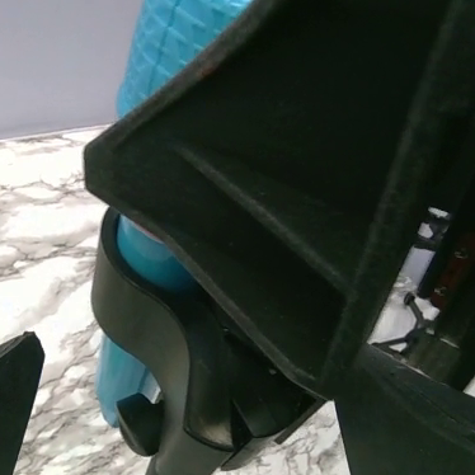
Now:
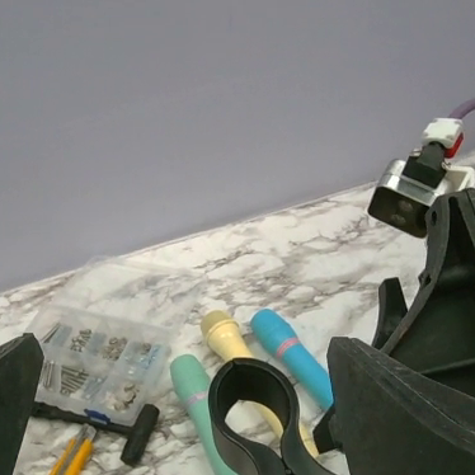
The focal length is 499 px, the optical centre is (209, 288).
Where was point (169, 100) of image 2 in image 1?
out of view
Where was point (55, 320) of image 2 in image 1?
out of view
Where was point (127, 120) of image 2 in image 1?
out of view
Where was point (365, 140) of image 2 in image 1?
[110, 67]
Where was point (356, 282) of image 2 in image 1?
[74, 246]
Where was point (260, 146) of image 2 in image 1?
out of view
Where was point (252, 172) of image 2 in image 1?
out of view
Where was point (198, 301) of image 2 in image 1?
out of view
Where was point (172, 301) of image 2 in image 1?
out of view
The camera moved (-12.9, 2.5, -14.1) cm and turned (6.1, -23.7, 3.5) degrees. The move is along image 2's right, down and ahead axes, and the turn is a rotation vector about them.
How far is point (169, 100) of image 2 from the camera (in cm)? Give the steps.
Same point in image 1: out of view, so can't triangulate
Depth by eye ≈ 69.1 cm
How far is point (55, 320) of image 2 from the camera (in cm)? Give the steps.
Same point in image 1: out of view, so can't triangulate
Depth by eye ≈ 73.0 cm
